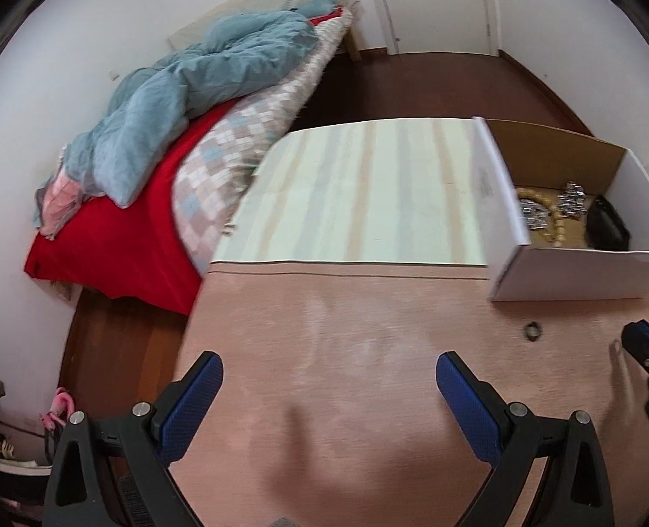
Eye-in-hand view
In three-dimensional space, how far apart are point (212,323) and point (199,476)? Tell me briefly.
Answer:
Estimated: 140 millimeters.
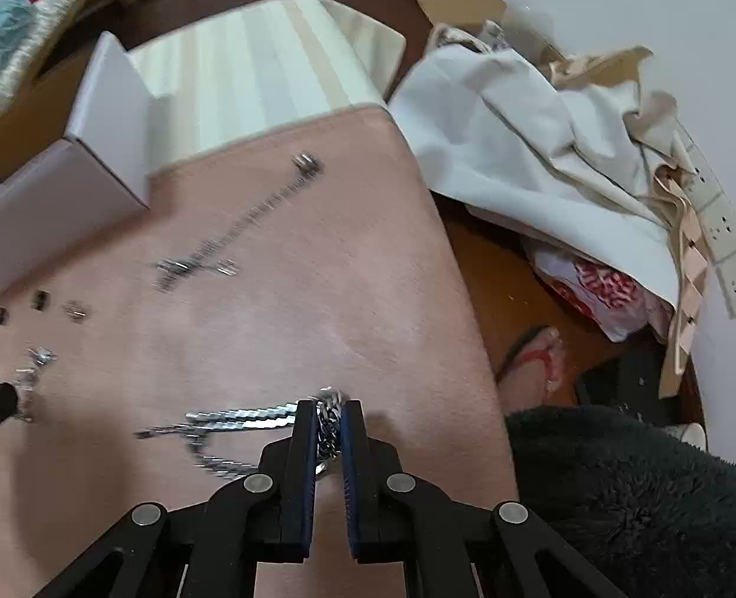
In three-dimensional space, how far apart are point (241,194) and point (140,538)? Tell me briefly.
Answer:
Estimated: 168 millimeters.
